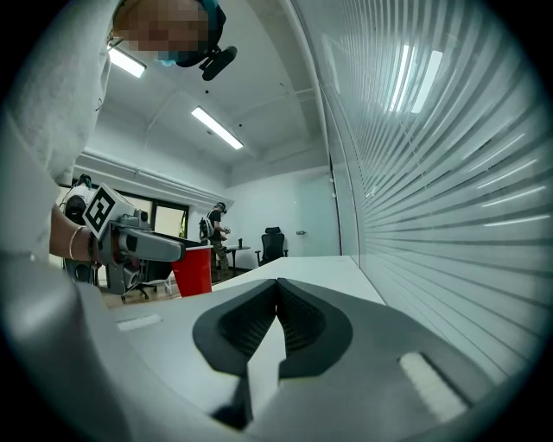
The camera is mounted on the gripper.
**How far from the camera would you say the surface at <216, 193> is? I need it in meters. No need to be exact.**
Looking through the camera, the surface at <216, 193> is about 3.33 meters away.

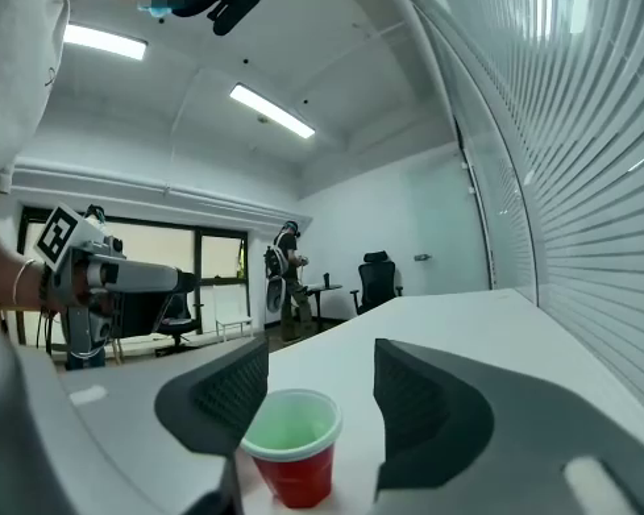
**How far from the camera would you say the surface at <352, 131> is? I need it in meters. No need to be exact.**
Looking through the camera, the surface at <352, 131> is about 3.31 meters away.

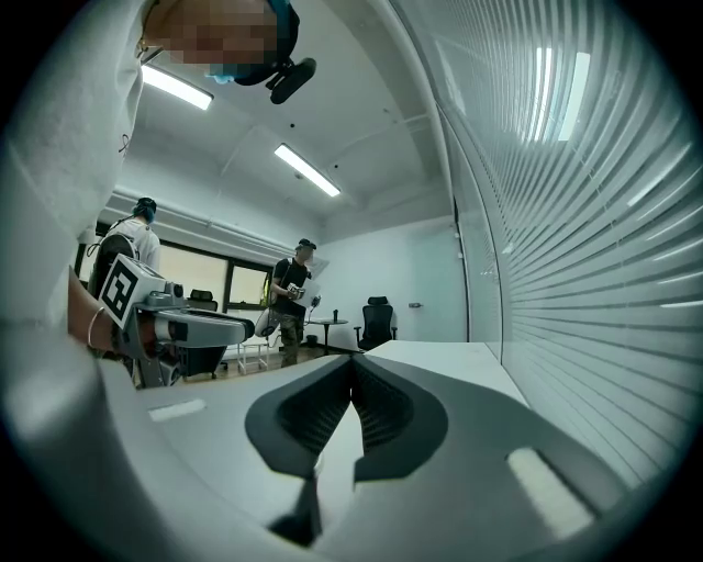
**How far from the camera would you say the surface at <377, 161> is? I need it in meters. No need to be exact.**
Looking through the camera, the surface at <377, 161> is about 2.65 meters away.

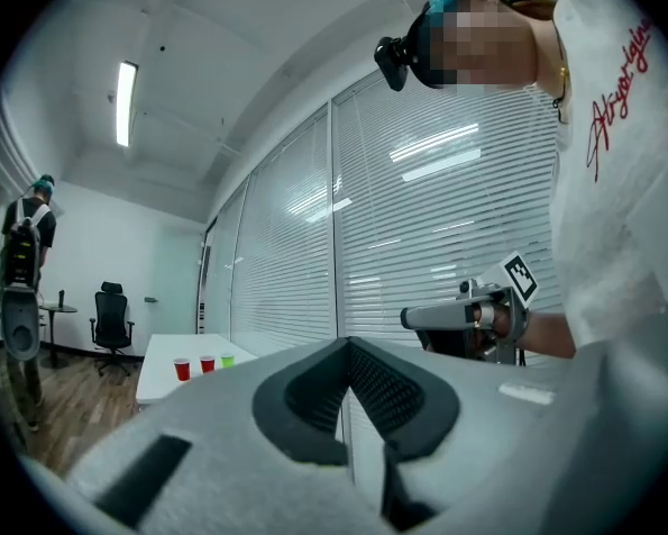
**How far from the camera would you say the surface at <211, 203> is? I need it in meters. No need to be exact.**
Looking through the camera, the surface at <211, 203> is about 2.98 meters away.

